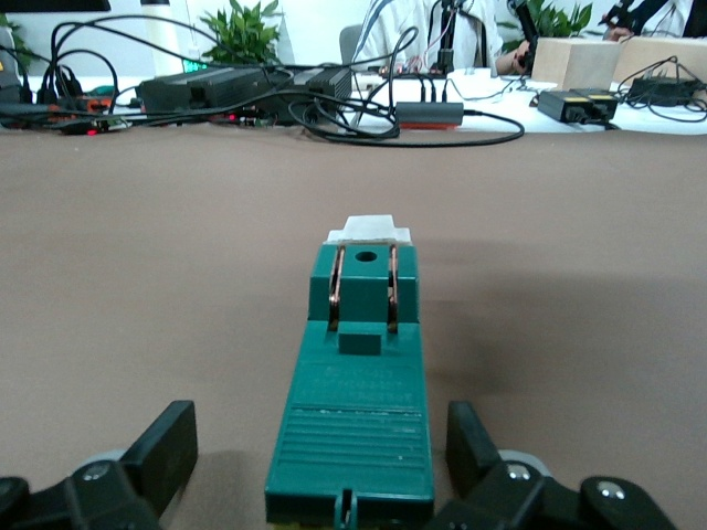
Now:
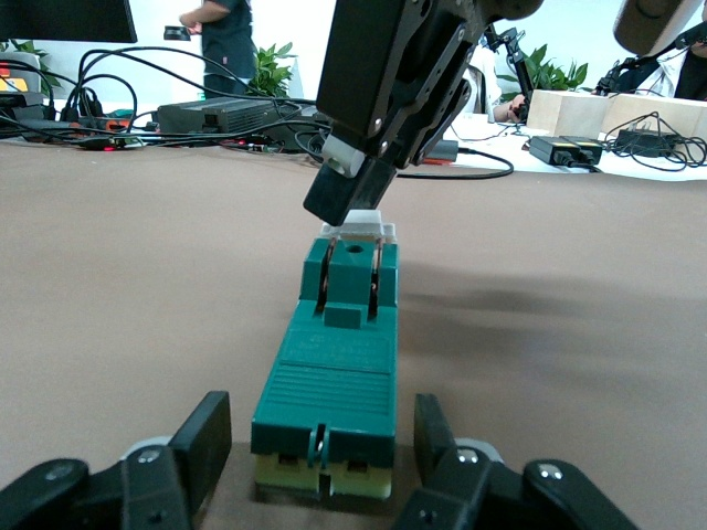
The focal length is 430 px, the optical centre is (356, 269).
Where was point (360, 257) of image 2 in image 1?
[374, 267]
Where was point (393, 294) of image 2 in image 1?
[415, 308]
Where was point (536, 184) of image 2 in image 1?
[550, 148]
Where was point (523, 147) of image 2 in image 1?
[530, 103]
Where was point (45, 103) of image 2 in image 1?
[21, 83]
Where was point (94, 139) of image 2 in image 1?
[75, 123]
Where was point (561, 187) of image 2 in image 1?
[577, 149]
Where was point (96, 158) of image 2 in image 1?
[79, 144]
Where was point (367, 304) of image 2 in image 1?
[385, 321]
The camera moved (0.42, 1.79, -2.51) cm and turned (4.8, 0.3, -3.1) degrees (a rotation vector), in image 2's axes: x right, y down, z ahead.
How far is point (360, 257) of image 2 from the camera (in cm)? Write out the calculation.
Same point in image 1: (374, 267)
Lens distortion: small
With the camera's turn undone = (374, 267) rotated by (-4.8, -0.3, 3.1) degrees = (371, 304)
Parallax in y = 304 - 257 = 47 px
Pixels from centre = 304 - 269 = 35 px
Depth = (focal length * move down - pixels from centre * move ahead) / parallax = (430 * 1.79 - 35 * (-2.51)) / 47 = (769.7 - (-87.85)) / 47 = 857.55 / 47 = 18.2 cm
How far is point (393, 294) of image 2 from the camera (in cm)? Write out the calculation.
Same point in image 1: (415, 308)
Lens distortion: small
With the camera's turn undone = (415, 308) rotated by (-4.8, -0.3, 3.1) degrees = (410, 348)
Parallax in y = 348 - 294 = 54 px
Pixels from centre = 348 - 269 = 79 px
Depth = (focal length * move down - pixels from centre * move ahead) / parallax = (430 * 1.79 - 79 * (-2.51)) / 54 = (769.7 - (-198.29)) / 54 = 967.99 / 54 = 17.9 cm
